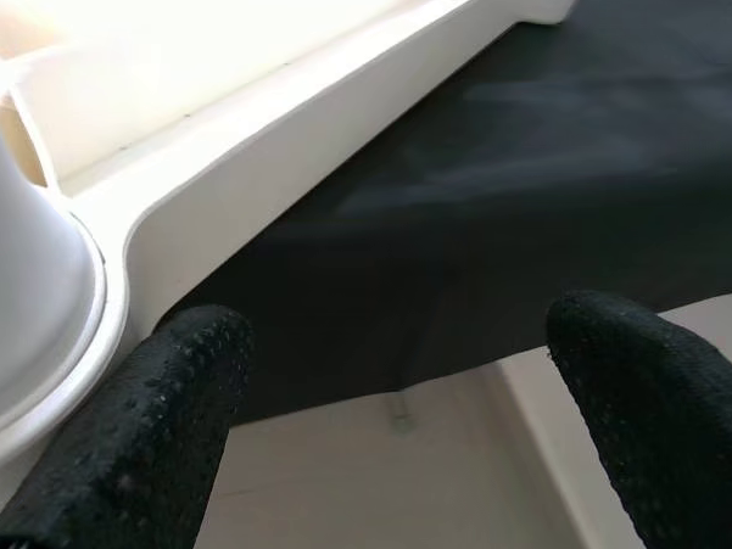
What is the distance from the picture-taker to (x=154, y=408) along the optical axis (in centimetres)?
6.3

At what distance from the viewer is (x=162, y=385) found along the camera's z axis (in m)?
0.066

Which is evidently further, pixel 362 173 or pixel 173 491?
pixel 362 173

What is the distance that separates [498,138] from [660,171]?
0.078 m

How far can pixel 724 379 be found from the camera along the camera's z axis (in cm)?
6.5

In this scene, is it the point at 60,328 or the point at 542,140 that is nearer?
the point at 60,328

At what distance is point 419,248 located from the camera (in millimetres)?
208

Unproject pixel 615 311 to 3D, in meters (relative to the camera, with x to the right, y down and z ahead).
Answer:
(0.043, 0.006, 0.085)

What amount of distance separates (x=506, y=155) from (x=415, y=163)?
0.045 metres

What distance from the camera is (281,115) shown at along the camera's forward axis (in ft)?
0.488

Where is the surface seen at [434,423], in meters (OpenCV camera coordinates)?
(0.114, 0.247, 0.827)

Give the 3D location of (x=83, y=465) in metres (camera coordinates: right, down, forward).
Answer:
(-0.032, 0.021, 0.056)

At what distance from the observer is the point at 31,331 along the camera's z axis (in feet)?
0.237

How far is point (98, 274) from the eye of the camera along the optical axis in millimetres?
84

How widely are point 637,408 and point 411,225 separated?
0.138 m

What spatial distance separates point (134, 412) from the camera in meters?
0.061

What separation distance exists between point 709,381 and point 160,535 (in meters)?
0.074

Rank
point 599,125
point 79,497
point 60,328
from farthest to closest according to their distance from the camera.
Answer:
point 599,125 → point 60,328 → point 79,497

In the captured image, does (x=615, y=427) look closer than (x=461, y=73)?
Yes

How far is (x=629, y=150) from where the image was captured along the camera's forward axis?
0.241 metres

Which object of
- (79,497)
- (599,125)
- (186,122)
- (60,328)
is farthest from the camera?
(599,125)

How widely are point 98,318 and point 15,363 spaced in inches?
0.50
